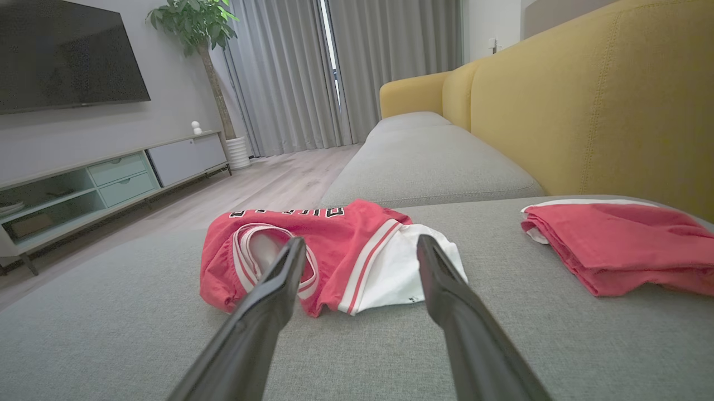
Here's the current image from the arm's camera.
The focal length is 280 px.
Depth estimate for the point at 271,77, please. Answer in a sentence.
I'd estimate 3.61 metres.
How far are the point at 271,77 and the point at 353,61 from each other? Tell me briefly.
Close to 1.11 metres.
Estimate the camera's range to the point at 645,88. Answer in a sentence.
Its depth is about 0.44 metres.
I'm wondering how far the point at 326,39 is from the point at 71,22. Tell me briefly.
Somewhere around 2.40 metres.
Range to the point at 71,22? Answer in a sentence.
Its depth is about 1.81 metres.
